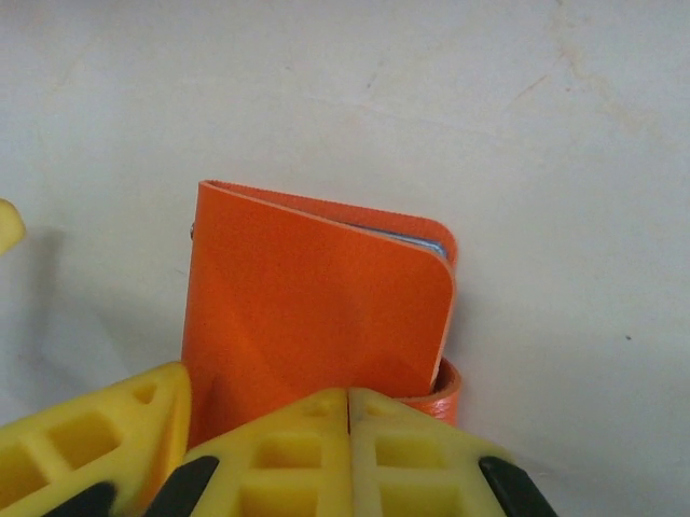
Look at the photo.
[request] I'd like the distance from the camera to the card holder @ (314, 303).
(a) 839 millimeters (b) 407 millimeters (c) 197 millimeters (d) 96 millimeters
[reply] (d) 96 millimeters
[request] Could you work out the distance between the card holder @ (314, 303) and the spot at (105, 317)?
(a) 219 millimeters (b) 471 millimeters (c) 47 millimeters (d) 102 millimeters
[reply] (d) 102 millimeters
[request] the spot at (472, 354) further than 50 millimeters from cam
(a) Yes (b) No
[reply] (a) Yes
[request] I'd like the distance from the camera to the spot at (529, 287).
(a) 87 millimeters (b) 135 millimeters (c) 57 millimeters
[reply] (a) 87 millimeters
[request] What's the range from the camera to the spot at (679, 133)?
(a) 73 millimeters (b) 46 millimeters
[reply] (a) 73 millimeters
